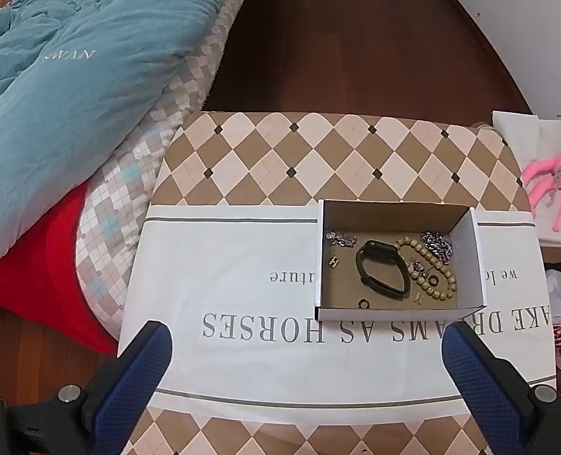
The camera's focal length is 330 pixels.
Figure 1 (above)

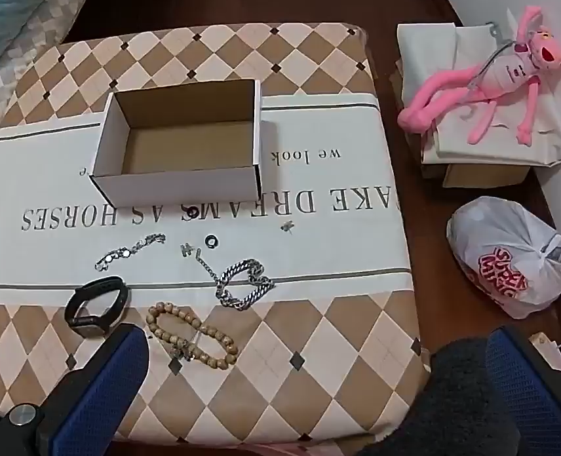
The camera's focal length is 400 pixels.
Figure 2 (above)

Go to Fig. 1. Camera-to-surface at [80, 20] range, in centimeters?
Approximately 61.1 cm
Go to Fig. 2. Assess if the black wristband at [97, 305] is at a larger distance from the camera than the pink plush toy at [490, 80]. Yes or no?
No
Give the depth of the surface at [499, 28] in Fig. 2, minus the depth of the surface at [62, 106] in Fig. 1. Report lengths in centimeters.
50.0 cm
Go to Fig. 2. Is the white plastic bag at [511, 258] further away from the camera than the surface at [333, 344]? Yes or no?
Yes
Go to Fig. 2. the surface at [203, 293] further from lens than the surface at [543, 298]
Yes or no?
No
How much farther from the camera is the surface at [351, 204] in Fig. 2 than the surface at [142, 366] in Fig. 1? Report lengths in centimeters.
36.0 cm
